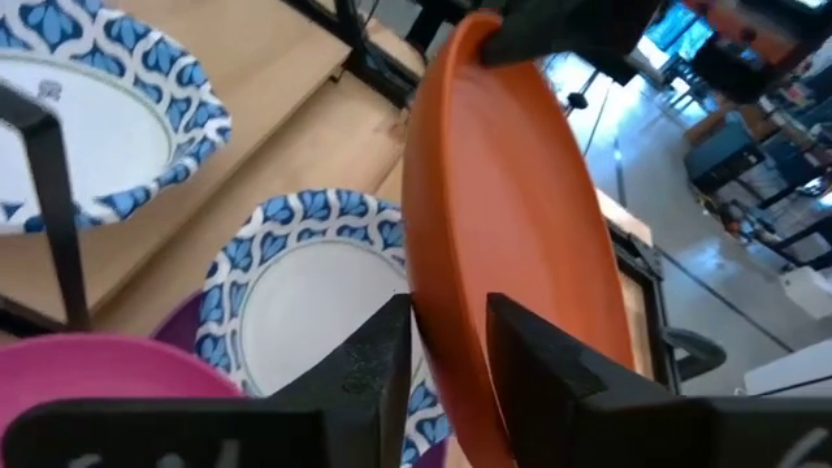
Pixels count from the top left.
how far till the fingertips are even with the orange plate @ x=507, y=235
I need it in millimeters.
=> 72 mm along the approach axis.
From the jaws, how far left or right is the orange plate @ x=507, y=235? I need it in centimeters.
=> Around 3.0 cm right.
